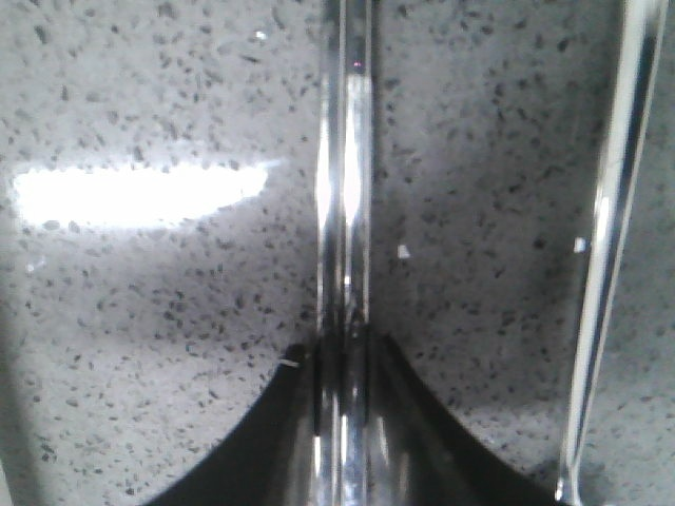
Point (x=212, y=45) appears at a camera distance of 10.3 centimeters.
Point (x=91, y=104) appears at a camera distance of 10.6 centimeters.
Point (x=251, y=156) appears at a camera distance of 11.0 centimeters.
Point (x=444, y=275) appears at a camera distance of 11.9 centimeters.
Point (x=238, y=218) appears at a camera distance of 11.4 centimeters.
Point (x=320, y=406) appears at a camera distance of 12.8 centimeters.
